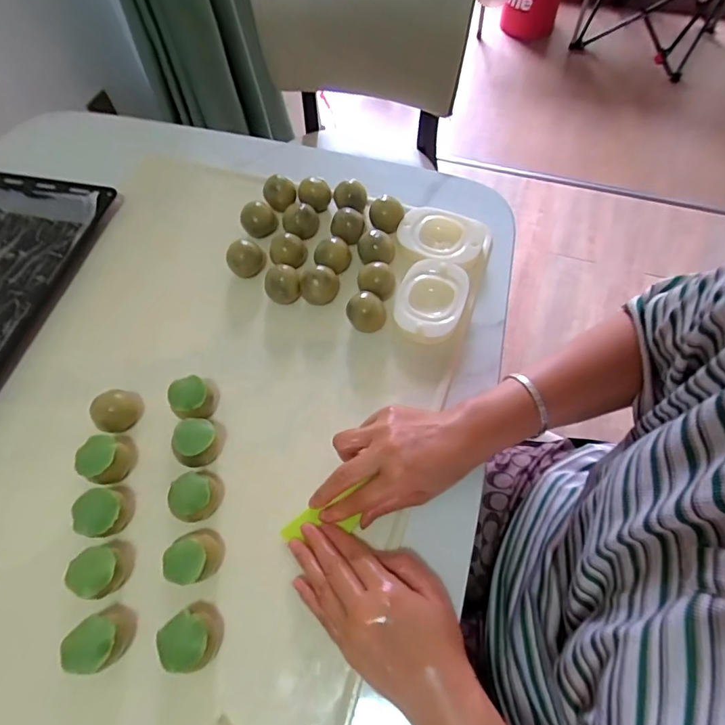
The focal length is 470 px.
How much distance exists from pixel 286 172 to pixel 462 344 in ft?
1.19

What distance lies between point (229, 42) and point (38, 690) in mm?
1384

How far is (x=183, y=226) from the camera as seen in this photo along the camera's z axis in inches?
23.16

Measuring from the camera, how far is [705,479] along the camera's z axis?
0.27 m

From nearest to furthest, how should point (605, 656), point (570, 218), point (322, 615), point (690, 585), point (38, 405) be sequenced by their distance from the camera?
point (690, 585)
point (605, 656)
point (322, 615)
point (38, 405)
point (570, 218)

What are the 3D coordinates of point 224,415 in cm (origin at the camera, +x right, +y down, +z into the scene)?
(-13.6, 5.2, 46.6)

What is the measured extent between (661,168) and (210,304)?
66.19 inches

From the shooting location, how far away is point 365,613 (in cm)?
33.6

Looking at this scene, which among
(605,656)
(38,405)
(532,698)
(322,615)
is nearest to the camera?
(605,656)

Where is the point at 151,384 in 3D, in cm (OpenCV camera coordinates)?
(-21.7, 2.2, 49.0)

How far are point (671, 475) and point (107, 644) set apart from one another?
0.41m

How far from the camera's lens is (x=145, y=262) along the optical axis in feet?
1.86

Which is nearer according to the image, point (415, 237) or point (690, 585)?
point (690, 585)

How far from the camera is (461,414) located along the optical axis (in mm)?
406

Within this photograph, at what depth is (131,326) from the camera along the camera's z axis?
0.53m

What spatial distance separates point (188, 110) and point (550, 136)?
1150 mm

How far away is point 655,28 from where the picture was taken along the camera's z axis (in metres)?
1.52

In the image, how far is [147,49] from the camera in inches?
47.99

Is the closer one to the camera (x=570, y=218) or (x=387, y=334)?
(x=387, y=334)

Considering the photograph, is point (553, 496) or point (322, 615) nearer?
point (322, 615)

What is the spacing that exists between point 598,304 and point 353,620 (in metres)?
1.21

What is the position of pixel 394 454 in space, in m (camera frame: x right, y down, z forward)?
(0.026, 0.073, 0.372)

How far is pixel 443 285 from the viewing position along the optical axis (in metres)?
0.50
